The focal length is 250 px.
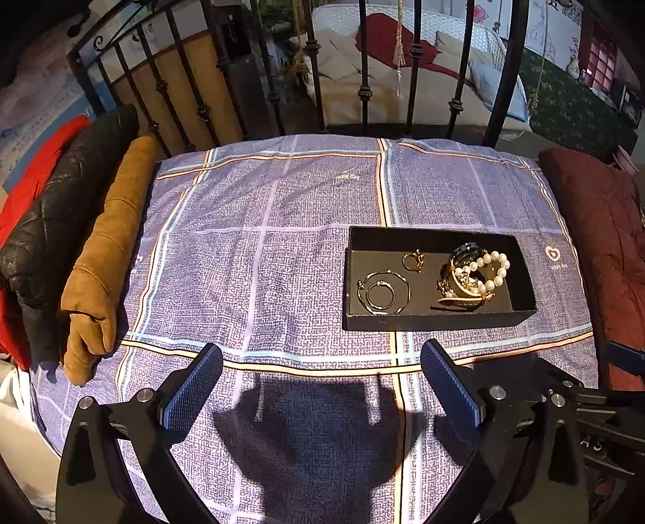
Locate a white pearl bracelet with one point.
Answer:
[494,267]

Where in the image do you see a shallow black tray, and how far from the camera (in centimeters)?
(427,320), 19.7 centimeters

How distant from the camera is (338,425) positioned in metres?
0.180

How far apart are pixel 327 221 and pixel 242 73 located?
3.330 feet

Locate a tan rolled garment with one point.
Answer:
[104,258]

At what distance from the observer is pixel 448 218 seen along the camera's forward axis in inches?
11.19

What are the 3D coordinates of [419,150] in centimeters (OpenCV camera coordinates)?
(15.6, -19.4, 34.2)

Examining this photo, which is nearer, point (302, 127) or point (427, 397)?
point (427, 397)

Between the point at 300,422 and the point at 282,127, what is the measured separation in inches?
26.22

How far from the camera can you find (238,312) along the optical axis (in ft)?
0.788

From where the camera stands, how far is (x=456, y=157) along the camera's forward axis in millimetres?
336

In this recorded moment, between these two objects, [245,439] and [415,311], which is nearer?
[245,439]

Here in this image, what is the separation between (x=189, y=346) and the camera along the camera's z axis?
218 mm

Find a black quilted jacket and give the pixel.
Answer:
(52, 217)

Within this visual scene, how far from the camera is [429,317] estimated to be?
191mm

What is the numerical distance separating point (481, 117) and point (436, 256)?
0.995 meters

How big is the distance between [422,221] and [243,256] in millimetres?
220

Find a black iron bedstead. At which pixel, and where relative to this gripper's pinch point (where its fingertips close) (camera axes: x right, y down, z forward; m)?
[365,88], offset (0.098, -0.456, 0.317)

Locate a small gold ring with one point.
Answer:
(413,261)

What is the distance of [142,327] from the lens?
9.33 inches

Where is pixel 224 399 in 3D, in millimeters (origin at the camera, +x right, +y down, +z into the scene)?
(-89, 116, 192)

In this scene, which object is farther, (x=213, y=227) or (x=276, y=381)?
(x=213, y=227)

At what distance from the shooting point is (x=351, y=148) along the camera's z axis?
1.199 feet
